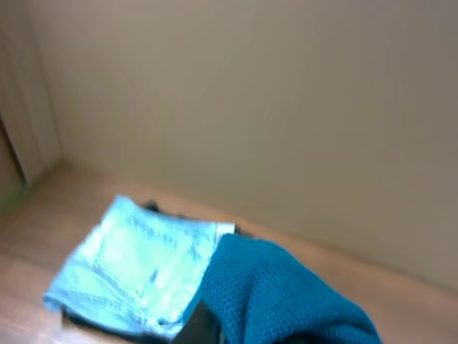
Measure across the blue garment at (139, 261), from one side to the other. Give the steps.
True size ≈ 22.4 cm
Opposite edges: (104, 328), (164, 215)
Apparent size = sqrt((164 - 104)^2 + (328 - 215)^2) = 128 px
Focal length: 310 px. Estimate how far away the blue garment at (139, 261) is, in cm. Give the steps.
Depth = focal length * true size / apparent size = 310 * 22.4 / 128 = 54.2 cm
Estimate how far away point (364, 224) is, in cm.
64.8
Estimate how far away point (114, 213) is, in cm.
60.9
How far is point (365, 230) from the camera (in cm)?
65.9
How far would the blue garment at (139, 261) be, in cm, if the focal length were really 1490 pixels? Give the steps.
Depth = focal length * true size / apparent size = 1490 * 22.4 / 128 = 260.8 cm
